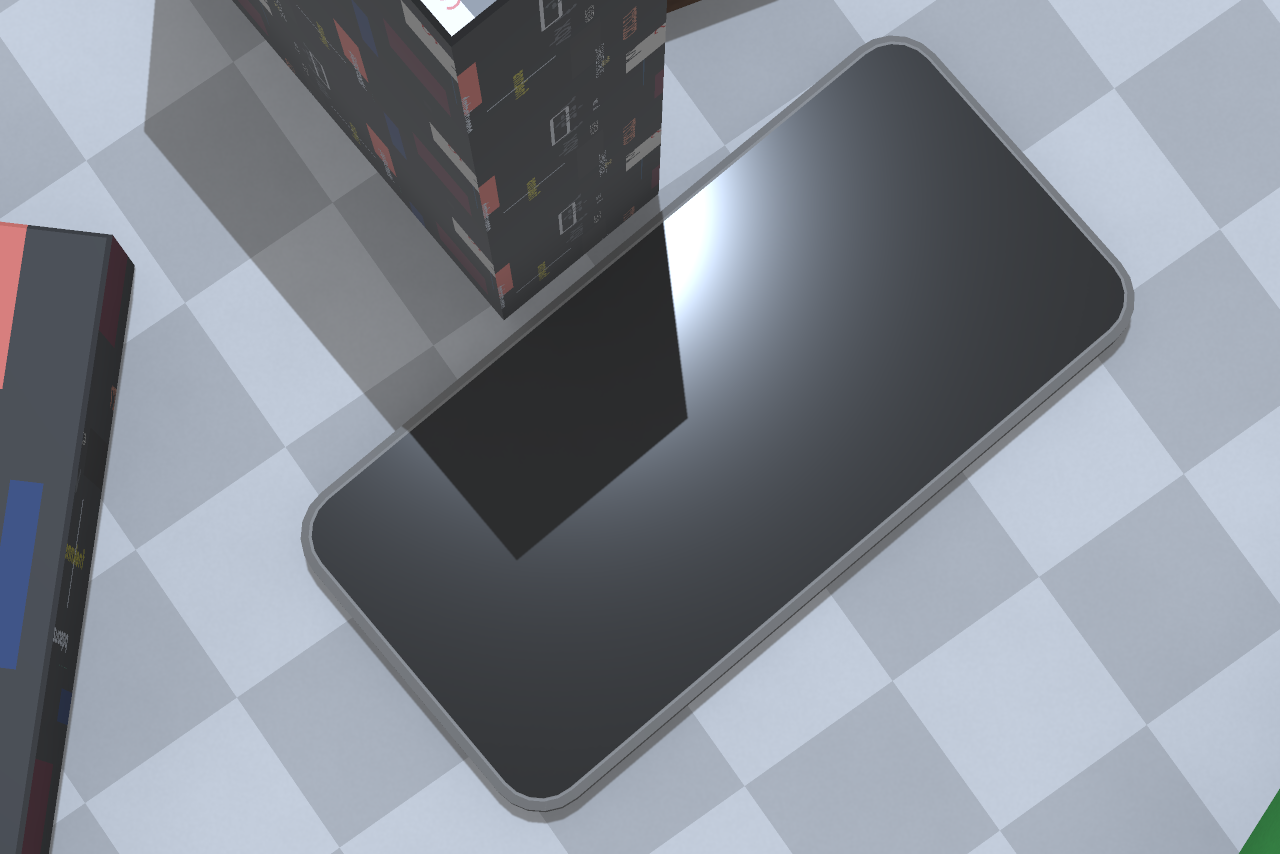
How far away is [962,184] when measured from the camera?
56.0 cm

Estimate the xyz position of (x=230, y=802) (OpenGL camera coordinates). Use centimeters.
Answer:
(-7.0, -6.4, -55.0)

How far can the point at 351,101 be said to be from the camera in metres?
0.525

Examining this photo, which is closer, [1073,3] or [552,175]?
[552,175]

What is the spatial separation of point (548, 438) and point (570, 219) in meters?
0.042

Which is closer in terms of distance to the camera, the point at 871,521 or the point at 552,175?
the point at 552,175

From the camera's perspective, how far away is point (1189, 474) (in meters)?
0.560

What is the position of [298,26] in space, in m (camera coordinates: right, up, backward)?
(-0.054, 0.064, -0.514)

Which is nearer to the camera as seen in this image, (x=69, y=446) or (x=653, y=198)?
(x=69, y=446)

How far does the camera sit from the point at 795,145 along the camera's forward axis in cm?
56.1

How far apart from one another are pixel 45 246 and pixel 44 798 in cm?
9.2

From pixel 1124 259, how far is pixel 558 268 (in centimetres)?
10.0

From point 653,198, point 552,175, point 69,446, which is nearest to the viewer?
point 552,175

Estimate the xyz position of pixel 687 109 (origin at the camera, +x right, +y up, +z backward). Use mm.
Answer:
(8, 56, -570)

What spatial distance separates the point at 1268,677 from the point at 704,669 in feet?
0.320

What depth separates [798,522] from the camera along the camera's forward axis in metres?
0.550

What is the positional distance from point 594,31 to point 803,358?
130 mm

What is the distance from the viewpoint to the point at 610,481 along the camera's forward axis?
55.1cm

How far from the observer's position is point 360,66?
48.2 cm

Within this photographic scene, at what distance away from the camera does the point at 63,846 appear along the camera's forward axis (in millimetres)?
549

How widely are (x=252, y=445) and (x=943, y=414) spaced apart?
12.0 cm

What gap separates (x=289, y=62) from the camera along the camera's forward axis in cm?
56.4

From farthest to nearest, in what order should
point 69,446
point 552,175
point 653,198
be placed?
point 653,198 > point 69,446 > point 552,175
